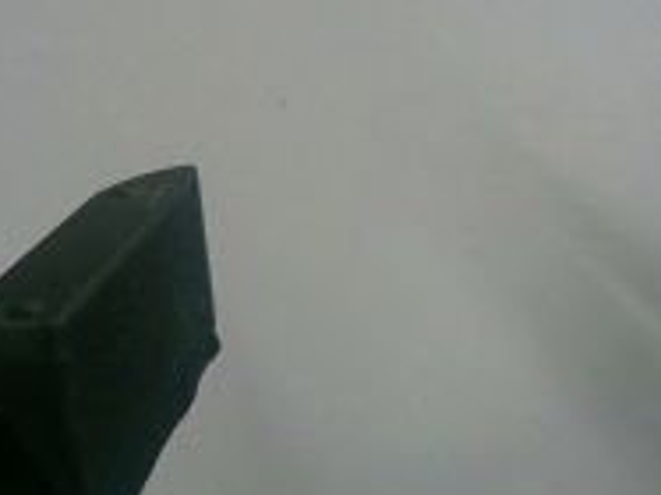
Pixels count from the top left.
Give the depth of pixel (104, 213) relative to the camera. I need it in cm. 9.4
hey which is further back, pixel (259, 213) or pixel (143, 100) pixel (143, 100)
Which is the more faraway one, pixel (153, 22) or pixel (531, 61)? pixel (153, 22)
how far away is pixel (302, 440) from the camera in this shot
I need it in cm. 16.6
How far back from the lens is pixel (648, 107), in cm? 16.2
